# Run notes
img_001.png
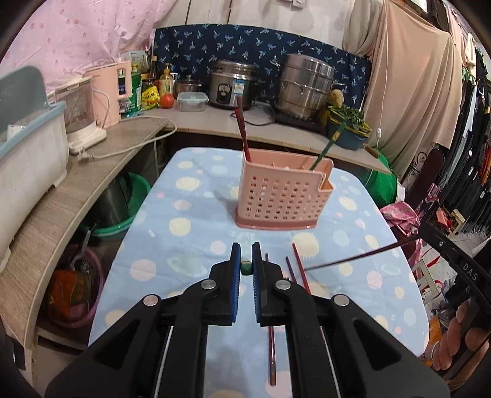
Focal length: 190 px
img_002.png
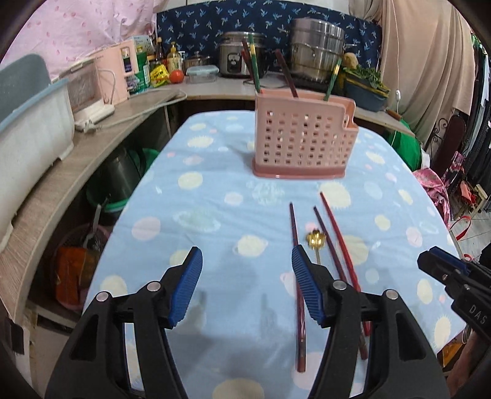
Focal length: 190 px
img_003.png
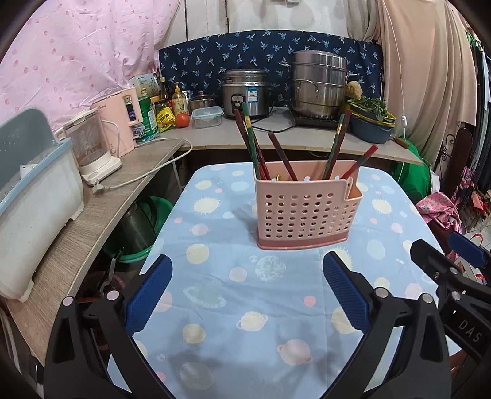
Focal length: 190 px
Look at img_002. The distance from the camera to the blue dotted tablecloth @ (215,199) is 29.5 centimeters.
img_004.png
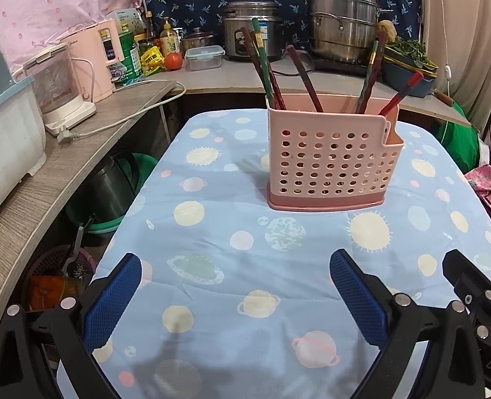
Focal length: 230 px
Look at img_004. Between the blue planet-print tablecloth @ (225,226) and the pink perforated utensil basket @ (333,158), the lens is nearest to the pink perforated utensil basket.
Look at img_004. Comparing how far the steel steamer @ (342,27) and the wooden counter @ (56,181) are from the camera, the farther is the steel steamer.
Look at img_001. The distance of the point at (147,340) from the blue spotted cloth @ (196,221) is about 34.4 centimeters.
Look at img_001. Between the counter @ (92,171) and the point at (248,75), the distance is 82.3 centimeters.
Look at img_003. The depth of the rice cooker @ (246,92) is 78.8 centimeters.
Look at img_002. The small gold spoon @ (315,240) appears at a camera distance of 23.7 centimeters.
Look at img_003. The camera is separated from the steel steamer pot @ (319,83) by 64.4 centimeters.
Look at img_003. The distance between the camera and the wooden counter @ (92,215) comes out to 33.6 centimeters.
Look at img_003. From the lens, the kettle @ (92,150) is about 52.2 centimeters away.
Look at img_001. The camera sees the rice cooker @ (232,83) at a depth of 79.4 centimeters.
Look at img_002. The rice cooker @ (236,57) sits 71.0 centimeters from the camera.
